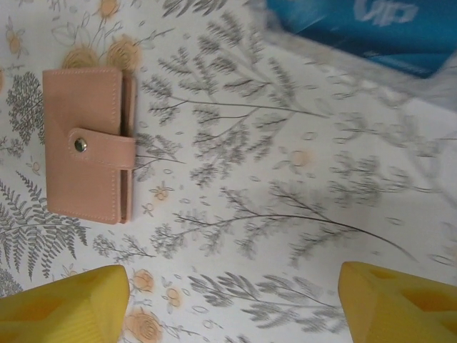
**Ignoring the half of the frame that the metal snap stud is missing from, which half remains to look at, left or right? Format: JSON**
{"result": "left"}

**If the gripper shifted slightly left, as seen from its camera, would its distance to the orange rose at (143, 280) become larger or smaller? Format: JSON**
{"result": "smaller"}

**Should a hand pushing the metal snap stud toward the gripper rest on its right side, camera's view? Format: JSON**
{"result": "no"}

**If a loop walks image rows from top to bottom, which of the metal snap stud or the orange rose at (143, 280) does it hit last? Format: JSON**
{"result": "the orange rose"}

